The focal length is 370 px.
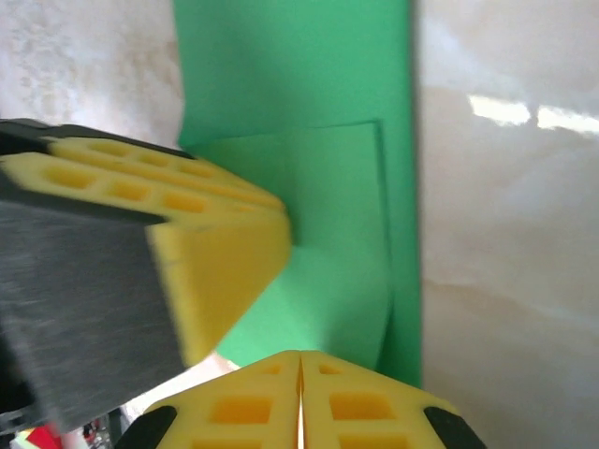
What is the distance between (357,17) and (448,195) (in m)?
0.042

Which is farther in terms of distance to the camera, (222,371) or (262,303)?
(222,371)

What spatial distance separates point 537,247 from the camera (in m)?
0.062

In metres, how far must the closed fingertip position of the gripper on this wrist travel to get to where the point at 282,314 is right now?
0.026

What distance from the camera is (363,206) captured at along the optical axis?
0.086 m

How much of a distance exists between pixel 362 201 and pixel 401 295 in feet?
0.076

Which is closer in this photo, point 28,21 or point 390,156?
point 390,156

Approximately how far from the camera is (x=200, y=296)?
0.255 feet

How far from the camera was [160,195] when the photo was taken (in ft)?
0.274

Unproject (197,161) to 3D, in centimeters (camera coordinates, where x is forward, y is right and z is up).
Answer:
(12.1, -3.4, 2.2)

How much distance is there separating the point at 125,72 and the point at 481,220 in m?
0.168

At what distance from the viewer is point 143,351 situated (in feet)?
0.249

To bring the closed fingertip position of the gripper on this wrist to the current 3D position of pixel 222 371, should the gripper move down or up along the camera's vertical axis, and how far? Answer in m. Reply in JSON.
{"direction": "down", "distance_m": 0.027}

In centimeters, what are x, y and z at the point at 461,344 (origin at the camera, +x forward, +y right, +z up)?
(7.6, 3.3, -2.4)

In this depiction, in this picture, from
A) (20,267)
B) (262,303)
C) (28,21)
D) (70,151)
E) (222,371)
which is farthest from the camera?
(28,21)

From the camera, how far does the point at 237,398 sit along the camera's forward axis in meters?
0.070

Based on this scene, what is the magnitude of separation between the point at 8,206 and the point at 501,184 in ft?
0.275

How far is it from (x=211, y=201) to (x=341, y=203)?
3.2 centimetres

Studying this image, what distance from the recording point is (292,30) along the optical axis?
0.299 ft

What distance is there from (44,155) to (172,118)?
0.226 ft

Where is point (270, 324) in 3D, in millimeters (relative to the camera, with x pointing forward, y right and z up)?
(122, -10, -32)

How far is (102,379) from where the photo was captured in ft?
0.245

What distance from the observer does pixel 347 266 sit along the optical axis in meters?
0.093

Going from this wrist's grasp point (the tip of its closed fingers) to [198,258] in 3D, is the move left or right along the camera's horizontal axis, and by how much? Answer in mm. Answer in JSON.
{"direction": "left", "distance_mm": 21}

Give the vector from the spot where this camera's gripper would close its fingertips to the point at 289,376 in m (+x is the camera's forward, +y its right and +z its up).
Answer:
(-0.018, -0.003, 0.005)

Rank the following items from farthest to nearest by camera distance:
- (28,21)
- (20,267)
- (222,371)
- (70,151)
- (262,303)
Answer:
(28,21) → (222,371) → (262,303) → (70,151) → (20,267)

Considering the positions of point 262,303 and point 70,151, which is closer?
point 70,151
